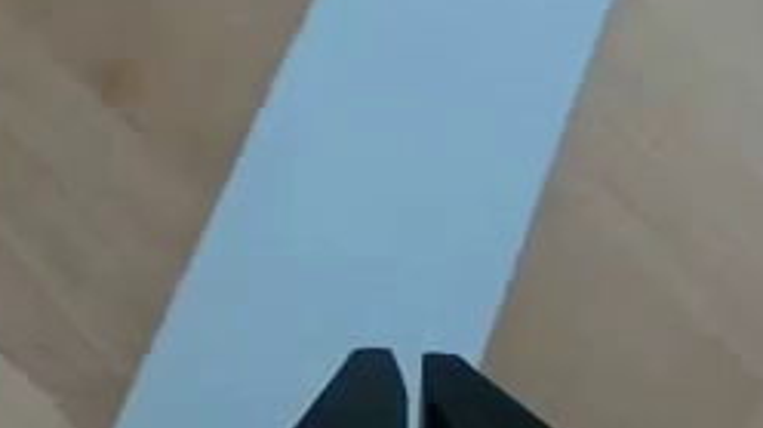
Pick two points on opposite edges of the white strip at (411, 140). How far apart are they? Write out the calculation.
Real size ≈ 5.4 cm
Edge pixels: (278, 78), (538, 199)
Size in pixels = √((538 − 278)² + (199 − 78)²) = 287 px
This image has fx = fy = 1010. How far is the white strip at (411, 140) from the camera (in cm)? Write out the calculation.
Depth = focal length × real size / size in pixels = 1010 × 5.4 / 287 = 19.0 cm
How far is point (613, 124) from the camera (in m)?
0.20
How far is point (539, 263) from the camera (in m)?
0.19
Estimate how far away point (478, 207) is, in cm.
18.6
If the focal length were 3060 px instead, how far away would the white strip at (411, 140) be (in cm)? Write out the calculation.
Depth = focal length × real size / size in pixels = 3060 × 5.4 / 287 = 57.6 cm
